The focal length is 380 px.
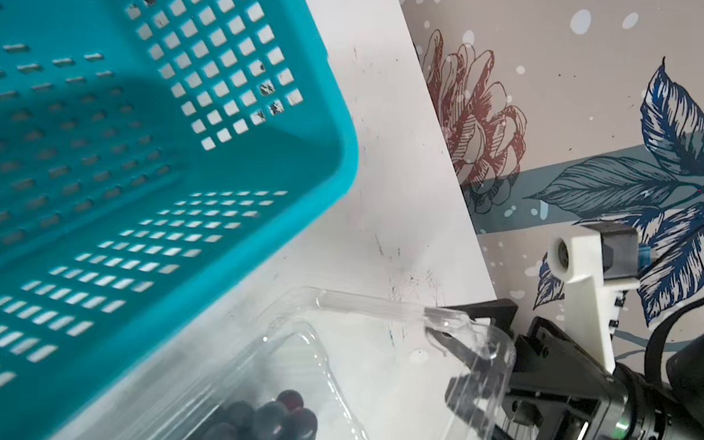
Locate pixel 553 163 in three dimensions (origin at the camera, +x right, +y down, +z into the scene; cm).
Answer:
(28.4, -7.4, 50.8)

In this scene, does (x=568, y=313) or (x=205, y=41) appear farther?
(x=568, y=313)

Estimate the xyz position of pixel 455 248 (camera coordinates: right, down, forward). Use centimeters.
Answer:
(14.3, 3.7, 51.0)

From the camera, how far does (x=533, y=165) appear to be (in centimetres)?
52.7

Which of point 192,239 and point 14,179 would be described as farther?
point 14,179

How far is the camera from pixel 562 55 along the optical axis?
45.5 centimetres

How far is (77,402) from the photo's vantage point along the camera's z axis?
0.113m

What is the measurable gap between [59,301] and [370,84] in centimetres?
34.5

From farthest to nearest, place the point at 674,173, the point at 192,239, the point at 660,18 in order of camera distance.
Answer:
the point at 674,173, the point at 660,18, the point at 192,239

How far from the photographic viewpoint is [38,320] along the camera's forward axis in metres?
0.147

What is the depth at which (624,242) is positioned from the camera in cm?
21.9

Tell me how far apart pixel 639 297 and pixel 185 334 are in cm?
57.1

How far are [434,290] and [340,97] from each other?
0.298m

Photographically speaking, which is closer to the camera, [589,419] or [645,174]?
[589,419]

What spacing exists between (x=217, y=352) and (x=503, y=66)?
47.3 centimetres

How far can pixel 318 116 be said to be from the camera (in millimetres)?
217

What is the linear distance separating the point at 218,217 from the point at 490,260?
54.1cm

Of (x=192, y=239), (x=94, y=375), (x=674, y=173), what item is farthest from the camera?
(x=674, y=173)

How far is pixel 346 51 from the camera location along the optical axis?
404 mm

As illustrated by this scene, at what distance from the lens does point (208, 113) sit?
242mm

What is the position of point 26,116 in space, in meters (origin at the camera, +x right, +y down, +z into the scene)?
(-0.153, -0.045, 0.205)

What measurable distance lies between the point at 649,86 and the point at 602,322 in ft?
1.083

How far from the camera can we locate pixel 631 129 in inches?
17.01
